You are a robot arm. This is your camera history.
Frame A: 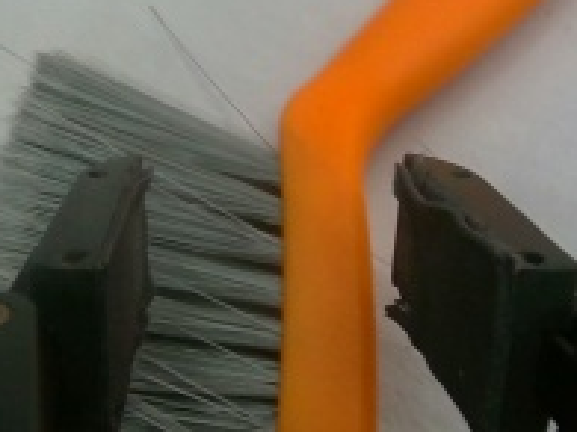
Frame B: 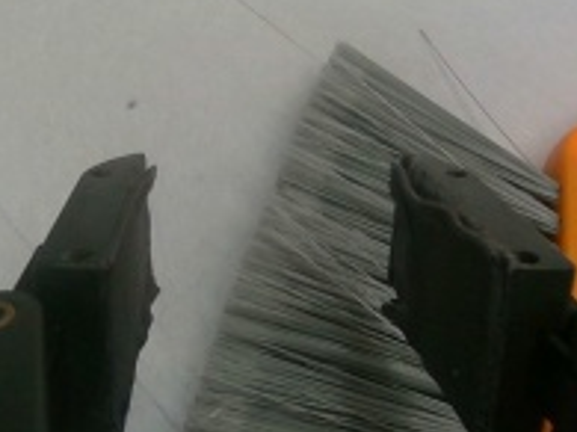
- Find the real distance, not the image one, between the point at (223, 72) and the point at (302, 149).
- 1.3 in
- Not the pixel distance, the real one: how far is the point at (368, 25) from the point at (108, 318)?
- 5.5 in
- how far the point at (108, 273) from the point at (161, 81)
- 4.5 in
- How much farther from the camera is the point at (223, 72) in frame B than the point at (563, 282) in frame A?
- 4.1 in
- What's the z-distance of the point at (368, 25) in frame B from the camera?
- 7.3 in
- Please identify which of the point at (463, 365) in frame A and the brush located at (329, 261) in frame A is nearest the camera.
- the point at (463, 365) in frame A
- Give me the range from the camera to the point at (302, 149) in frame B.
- 6.6 in
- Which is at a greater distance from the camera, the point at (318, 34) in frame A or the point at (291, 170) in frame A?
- the point at (318, 34) in frame A
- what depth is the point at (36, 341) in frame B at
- 2.5 in
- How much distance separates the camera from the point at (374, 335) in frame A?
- 4.0 in
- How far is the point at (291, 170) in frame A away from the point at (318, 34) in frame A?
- 1.9 in
